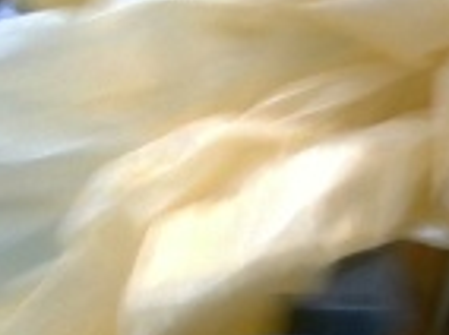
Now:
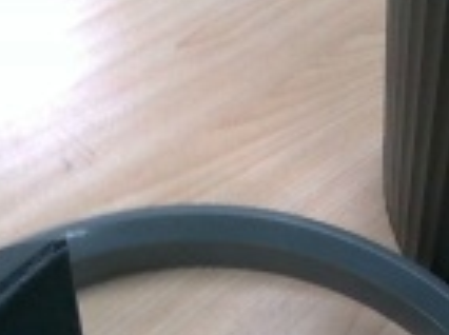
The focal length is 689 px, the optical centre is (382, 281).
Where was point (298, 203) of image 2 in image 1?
out of view
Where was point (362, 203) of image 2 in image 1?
out of view
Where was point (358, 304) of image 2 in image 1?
out of view
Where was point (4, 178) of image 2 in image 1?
out of view
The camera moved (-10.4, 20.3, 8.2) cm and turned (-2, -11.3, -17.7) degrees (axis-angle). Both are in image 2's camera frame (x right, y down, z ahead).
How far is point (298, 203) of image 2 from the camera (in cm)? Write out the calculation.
Match in image 1: out of view, so can't triangulate
Estimated depth ≈ 28.0 cm
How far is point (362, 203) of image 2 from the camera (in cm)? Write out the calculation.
Match in image 1: out of view, so can't triangulate
Estimated depth ≈ 28.2 cm
